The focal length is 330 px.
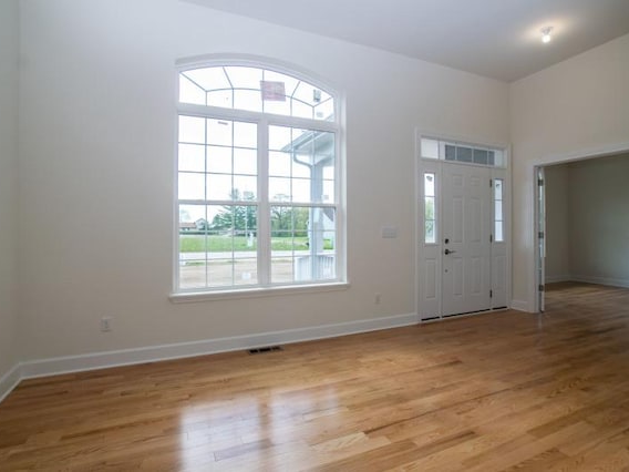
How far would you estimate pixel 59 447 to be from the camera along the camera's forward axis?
1961mm

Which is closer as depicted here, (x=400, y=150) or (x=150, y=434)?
(x=150, y=434)

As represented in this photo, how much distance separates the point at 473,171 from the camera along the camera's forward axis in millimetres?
4897

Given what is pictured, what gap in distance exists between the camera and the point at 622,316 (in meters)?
4.70

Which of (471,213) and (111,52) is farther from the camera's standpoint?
(471,213)

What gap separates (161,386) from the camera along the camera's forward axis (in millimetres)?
2725

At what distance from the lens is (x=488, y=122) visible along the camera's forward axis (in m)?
5.01

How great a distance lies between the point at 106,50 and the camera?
10.1 feet

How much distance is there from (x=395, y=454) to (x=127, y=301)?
2.64 meters

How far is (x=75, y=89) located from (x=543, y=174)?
5947mm

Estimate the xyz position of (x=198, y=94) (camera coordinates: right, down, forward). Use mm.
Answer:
(-1211, -1480, 3500)

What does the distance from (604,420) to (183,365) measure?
3289 mm

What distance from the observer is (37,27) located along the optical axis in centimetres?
288

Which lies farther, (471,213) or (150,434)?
(471,213)

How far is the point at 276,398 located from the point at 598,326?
432cm

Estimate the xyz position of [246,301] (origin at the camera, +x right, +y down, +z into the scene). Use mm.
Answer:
(-728, 707, 3574)

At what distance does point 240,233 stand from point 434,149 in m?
2.94

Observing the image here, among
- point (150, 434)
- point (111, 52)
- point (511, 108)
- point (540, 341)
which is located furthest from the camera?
point (511, 108)

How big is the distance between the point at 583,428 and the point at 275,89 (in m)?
3.99

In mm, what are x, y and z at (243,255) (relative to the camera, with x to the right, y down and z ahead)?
(-783, 213, 3665)

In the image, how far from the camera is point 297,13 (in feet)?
11.4

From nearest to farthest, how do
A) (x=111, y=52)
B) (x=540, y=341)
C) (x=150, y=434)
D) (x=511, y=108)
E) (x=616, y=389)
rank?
(x=150, y=434) → (x=616, y=389) → (x=111, y=52) → (x=540, y=341) → (x=511, y=108)

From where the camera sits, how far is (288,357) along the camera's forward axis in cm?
332
